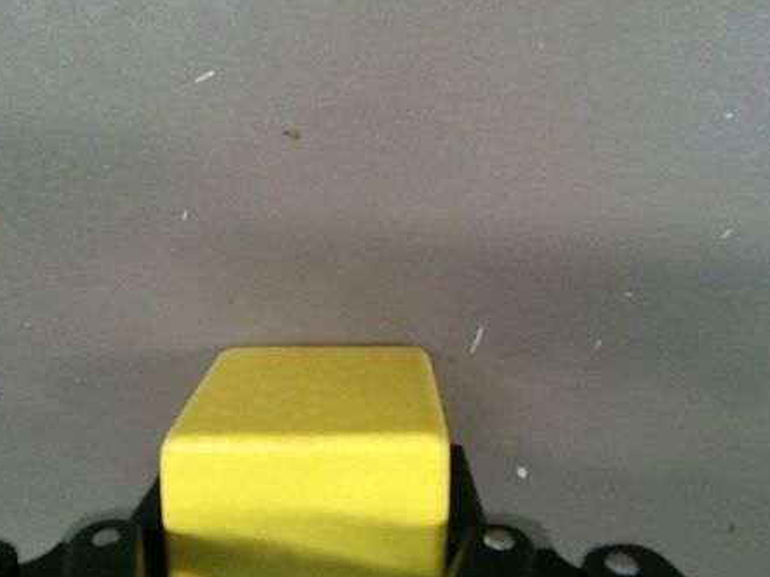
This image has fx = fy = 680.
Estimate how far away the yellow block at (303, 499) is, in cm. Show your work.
Actual size ≈ 4.9 cm
Opposite edges: (162, 499), (447, 499)
Size in the image = 447 - 162 = 285 px
Depth = focal length · actual size / size in the image = 680 · 4.9 / 285 = 11.7 cm
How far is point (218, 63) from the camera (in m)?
0.149
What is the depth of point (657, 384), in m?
0.160
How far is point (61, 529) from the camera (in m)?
0.170
